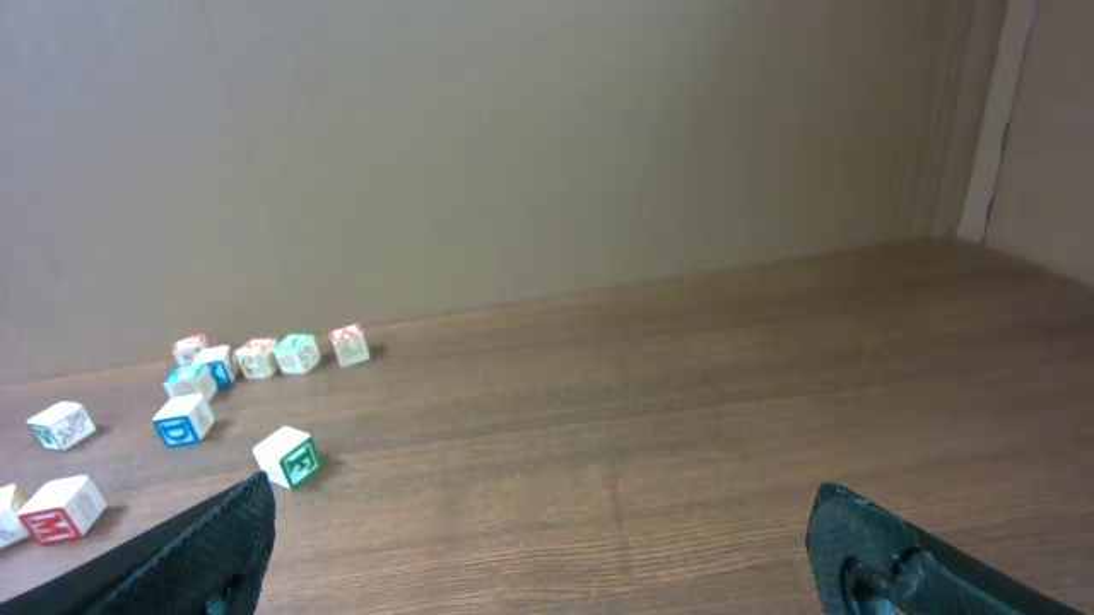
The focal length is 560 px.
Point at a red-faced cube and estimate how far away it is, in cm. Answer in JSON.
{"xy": [347, 339], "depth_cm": 54.5}
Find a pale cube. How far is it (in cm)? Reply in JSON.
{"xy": [62, 426], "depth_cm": 47.8}
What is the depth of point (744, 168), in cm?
59.6
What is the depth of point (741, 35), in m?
0.54
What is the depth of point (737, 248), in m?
0.63
